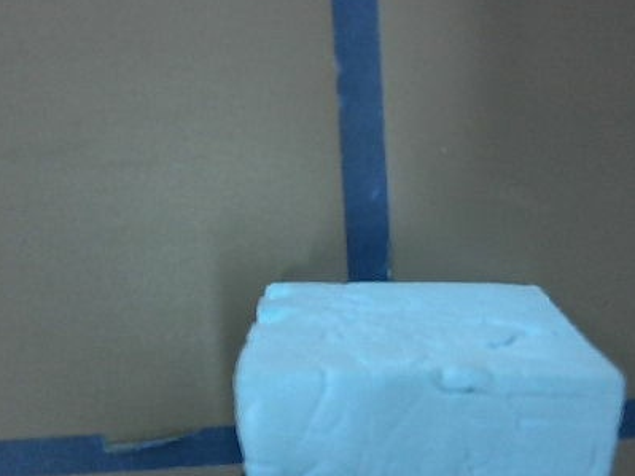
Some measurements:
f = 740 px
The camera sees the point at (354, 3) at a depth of 157 mm.
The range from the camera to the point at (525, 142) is 161 mm.
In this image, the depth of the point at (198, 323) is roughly 171 mm.
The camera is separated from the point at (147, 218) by 167 mm.
